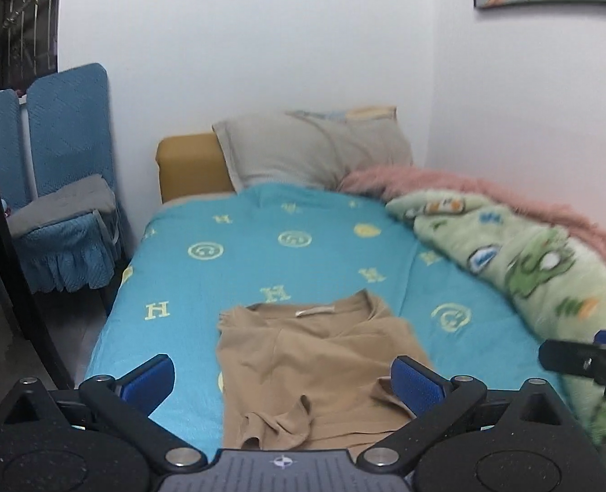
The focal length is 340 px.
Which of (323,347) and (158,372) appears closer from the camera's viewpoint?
(158,372)

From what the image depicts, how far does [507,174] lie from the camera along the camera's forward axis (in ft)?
3.07

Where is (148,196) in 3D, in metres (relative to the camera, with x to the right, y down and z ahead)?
(-0.582, -0.198, 1.189)

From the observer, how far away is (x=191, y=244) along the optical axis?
0.71 meters

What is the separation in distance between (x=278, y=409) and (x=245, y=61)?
3.701ft

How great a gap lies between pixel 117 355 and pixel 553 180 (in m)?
1.09

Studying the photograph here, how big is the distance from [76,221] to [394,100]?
47.79 inches

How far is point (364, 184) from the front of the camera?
1027 mm

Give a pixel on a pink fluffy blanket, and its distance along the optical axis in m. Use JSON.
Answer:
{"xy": [485, 188], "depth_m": 0.819}

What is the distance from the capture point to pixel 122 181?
3.766 ft

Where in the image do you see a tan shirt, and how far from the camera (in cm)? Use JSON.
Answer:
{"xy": [317, 369], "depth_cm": 38.6}

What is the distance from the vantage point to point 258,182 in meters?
1.00

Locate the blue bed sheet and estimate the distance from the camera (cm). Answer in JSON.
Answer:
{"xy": [199, 288], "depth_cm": 56.8}

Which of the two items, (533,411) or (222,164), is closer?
(533,411)

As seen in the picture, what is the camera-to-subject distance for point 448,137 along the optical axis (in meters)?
1.21

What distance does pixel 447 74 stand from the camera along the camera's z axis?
1139 millimetres

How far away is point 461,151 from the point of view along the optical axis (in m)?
1.16

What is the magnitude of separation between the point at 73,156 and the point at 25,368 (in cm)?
76.8

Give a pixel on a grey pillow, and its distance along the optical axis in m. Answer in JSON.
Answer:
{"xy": [312, 147], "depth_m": 1.049}

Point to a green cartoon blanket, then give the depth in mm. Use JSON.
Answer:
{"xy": [553, 274], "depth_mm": 467}

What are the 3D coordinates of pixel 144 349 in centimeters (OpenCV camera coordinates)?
(-22.5, 14.4, 42.9)

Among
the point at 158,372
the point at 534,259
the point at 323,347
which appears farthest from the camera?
the point at 534,259
